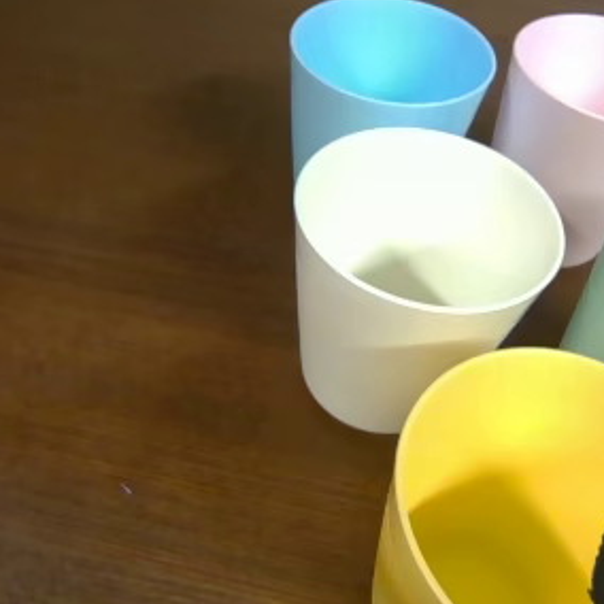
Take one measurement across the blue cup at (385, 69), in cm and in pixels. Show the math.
Actual span: about 7.7 cm
Edges: (292, 91), (489, 45)
Apparent span = sqrt((489 - 292)^2 + (91 - 45)^2) = 202 px
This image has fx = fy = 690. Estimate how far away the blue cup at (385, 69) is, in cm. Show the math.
Depth = focal length * actual span / apparent span = 690 * 7.7 / 202 = 26.3 cm
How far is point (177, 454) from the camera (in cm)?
23.8
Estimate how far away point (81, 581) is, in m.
0.209
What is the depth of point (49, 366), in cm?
25.8
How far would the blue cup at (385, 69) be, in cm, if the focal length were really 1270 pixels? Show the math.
Depth = focal length * actual span / apparent span = 1270 * 7.7 / 202 = 48.4 cm
